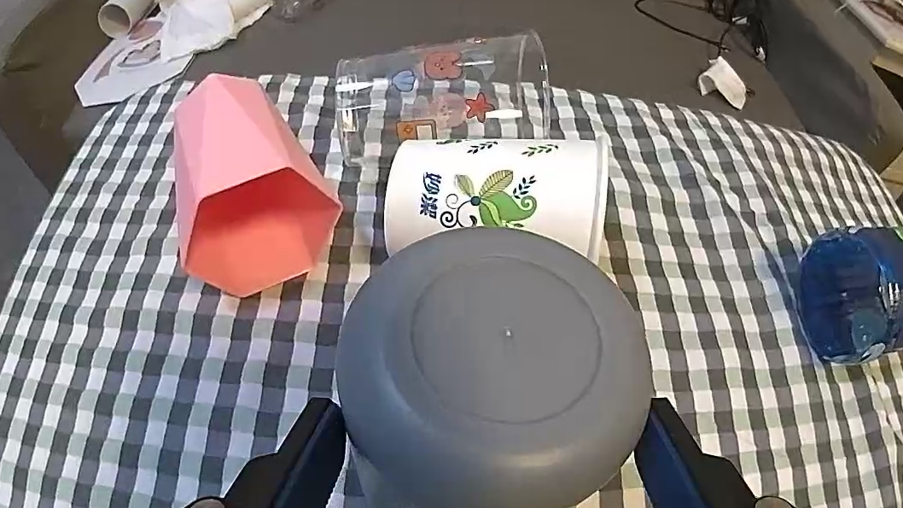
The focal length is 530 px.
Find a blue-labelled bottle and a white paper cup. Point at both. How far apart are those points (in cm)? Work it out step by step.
Blue-labelled bottle: pixel (874, 290), depth ≈ 19.2 cm
White paper cup: pixel (547, 186), depth ≈ 18.5 cm
Offset across the image ≈ 16.0 cm
Depth offset = 19.2 - 18.5 = 0.7 cm
Total distance = √(offset across the image² + depth offset²) = √(16.0² + 0.7²) = 16.0 cm
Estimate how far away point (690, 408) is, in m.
0.21
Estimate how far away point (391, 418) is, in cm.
9.4
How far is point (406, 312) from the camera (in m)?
0.10
